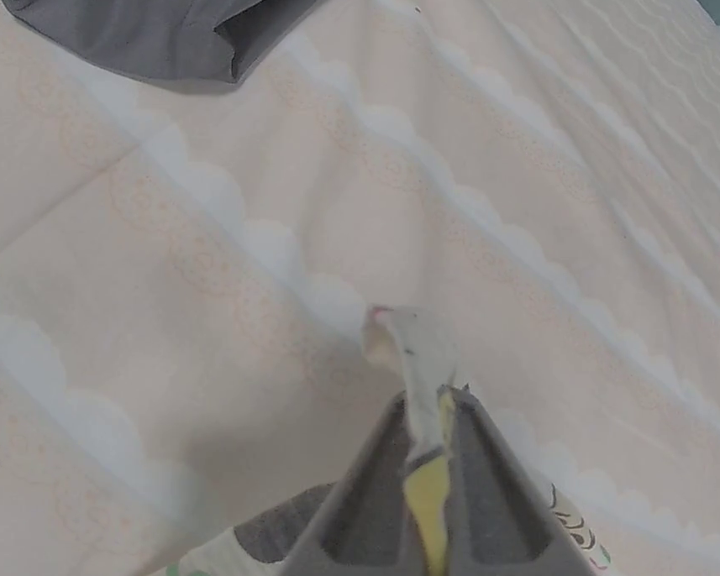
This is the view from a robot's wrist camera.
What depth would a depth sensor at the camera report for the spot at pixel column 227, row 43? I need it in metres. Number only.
0.139
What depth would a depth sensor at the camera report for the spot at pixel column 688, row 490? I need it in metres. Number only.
0.195
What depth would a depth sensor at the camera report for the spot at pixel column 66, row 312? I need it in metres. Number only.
0.121
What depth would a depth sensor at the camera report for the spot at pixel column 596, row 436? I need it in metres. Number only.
0.181
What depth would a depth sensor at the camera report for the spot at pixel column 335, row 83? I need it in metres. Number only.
0.176
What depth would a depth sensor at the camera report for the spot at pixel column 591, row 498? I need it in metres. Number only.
0.172
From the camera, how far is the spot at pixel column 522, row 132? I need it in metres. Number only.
0.214
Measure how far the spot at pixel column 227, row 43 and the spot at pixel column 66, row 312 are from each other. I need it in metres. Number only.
0.104
